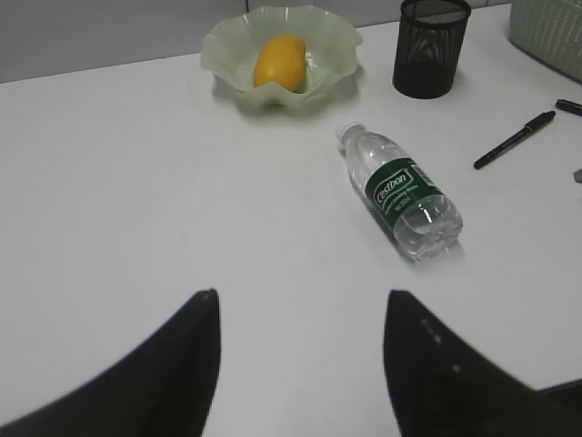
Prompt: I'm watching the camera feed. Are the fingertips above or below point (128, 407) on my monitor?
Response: Above

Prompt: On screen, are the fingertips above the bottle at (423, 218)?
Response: No

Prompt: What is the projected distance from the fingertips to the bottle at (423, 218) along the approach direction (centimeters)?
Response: Approximately 26.3 centimetres

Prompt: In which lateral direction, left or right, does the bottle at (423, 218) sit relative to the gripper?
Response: Right

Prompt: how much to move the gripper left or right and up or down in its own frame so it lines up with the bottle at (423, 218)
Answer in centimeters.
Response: Right 11.2 centimetres; down 8.1 centimetres

